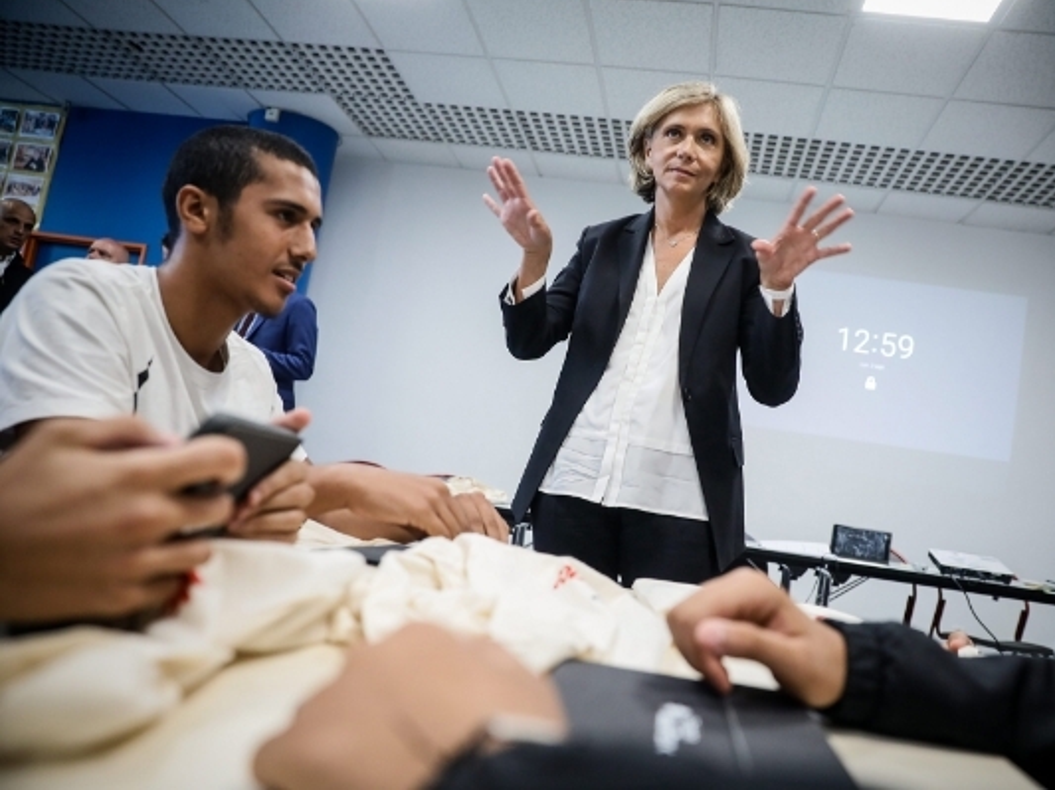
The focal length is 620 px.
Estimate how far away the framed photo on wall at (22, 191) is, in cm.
481.6
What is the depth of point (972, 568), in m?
2.76
